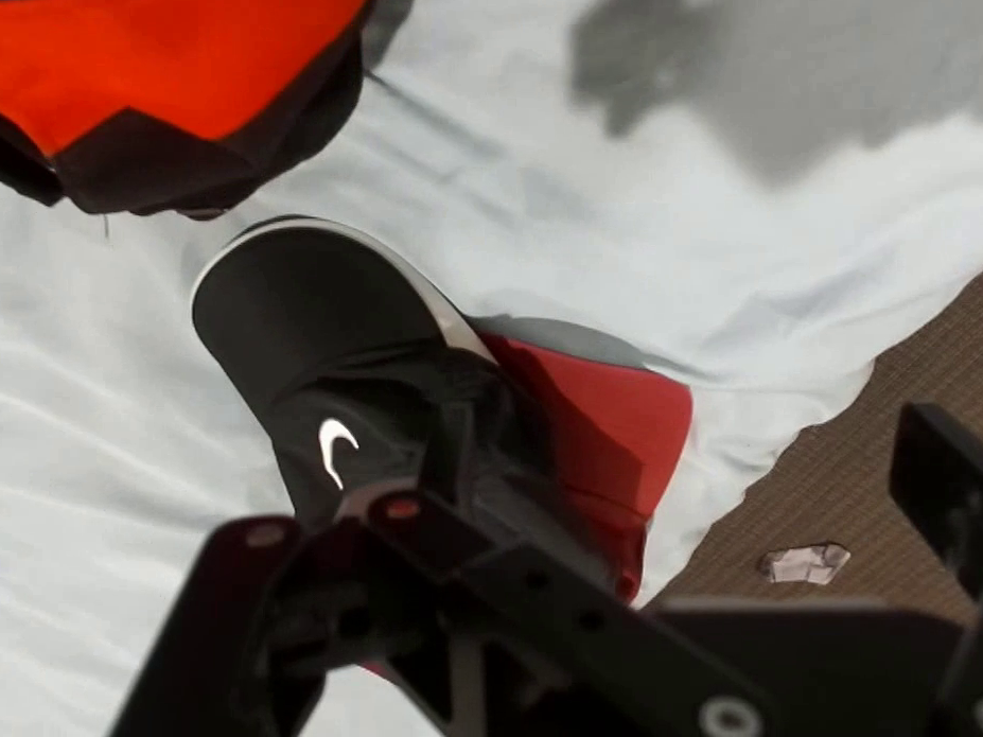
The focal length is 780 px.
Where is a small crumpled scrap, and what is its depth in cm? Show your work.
Pixel: (806, 564)
Opposite edges: (761, 574), (848, 559)
Apparent size = sqrt((848 - 761)**2 + (574 - 559)**2) = 88 px
Actual size ~ 17.1 cm
Distance from the camera = focal length * actual size / apparent size = 780 * 17.1 / 88 = 151.6 cm
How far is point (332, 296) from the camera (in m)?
0.342
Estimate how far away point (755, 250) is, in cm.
33.5
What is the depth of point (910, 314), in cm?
35.5
